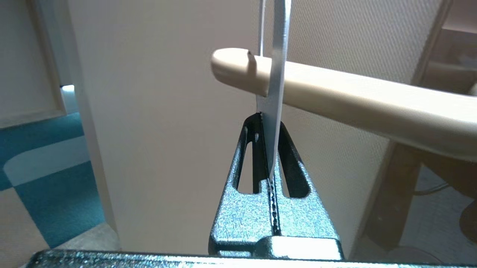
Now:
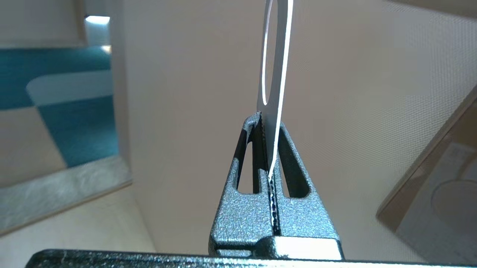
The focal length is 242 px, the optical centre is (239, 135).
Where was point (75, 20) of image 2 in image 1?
[51, 91]
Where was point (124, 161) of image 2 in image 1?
[112, 228]
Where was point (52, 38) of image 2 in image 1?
[29, 113]
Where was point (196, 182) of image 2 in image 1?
[175, 250]
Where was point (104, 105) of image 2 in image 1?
[86, 172]
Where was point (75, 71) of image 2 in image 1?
[54, 142]
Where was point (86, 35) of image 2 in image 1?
[63, 104]
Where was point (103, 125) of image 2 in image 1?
[87, 193]
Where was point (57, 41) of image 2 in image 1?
[35, 115]
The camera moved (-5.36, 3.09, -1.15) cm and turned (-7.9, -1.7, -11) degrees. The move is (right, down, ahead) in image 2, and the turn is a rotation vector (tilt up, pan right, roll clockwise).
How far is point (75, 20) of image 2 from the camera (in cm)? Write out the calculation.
In image 1: (51, 91)
Lens distortion: small
Corrected for the turn = (51, 91) rotated by (7.9, 1.7, 11) degrees = (69, 21)
Parallax in x = 69 - 75 = -6 px, too small to triangulate
Depth ≈ 250.0 cm
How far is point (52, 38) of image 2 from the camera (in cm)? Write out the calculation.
In image 1: (29, 113)
Lens distortion: small
Corrected for the turn = (29, 113) rotated by (7.9, 1.7, 11) degrees = (46, 40)
Parallax in x = 46 - 52 = -6 px, too small to triangulate
Depth ≈ 241.1 cm
